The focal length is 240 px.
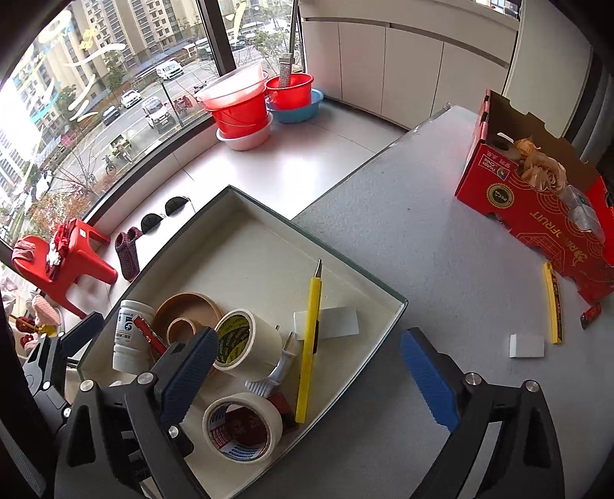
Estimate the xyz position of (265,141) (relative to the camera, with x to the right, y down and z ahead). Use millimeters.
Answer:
(-247, -671, 1173)

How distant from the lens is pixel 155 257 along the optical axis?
200 mm

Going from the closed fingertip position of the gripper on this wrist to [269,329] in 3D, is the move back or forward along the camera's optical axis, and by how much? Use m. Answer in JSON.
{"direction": "forward", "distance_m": 0.033}

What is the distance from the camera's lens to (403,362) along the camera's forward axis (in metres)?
0.172

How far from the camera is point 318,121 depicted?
1223mm

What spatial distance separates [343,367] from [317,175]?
3.191 feet

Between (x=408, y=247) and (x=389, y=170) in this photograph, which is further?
(x=389, y=170)

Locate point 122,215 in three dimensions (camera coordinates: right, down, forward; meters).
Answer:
(-1.101, -0.275, 1.050)

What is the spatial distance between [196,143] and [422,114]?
1253 millimetres

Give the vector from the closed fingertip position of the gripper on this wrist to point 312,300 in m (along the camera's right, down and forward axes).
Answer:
(0.001, -0.009, 0.037)

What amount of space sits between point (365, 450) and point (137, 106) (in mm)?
1621

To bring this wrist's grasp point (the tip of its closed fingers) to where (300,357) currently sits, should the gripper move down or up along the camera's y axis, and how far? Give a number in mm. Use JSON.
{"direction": "down", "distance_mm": 40}

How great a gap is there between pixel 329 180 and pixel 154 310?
0.935 metres

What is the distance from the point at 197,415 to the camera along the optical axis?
159 mm

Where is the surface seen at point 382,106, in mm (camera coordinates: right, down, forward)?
(392, -848, 1043)

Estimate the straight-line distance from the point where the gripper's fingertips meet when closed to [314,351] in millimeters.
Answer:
43

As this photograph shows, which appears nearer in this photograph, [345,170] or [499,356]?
[499,356]

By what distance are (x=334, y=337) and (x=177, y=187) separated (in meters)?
1.293

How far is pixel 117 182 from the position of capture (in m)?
0.974

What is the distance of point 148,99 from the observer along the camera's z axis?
2.853 ft

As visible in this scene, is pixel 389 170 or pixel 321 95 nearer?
pixel 389 170

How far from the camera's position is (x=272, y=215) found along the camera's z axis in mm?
210

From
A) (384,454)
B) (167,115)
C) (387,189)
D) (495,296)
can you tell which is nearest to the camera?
(384,454)

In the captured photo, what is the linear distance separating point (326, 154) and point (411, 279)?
1.032 metres

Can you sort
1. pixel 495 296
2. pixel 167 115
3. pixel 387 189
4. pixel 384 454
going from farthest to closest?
pixel 167 115
pixel 387 189
pixel 495 296
pixel 384 454

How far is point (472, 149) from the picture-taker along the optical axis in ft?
0.621

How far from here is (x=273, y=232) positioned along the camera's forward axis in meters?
0.235
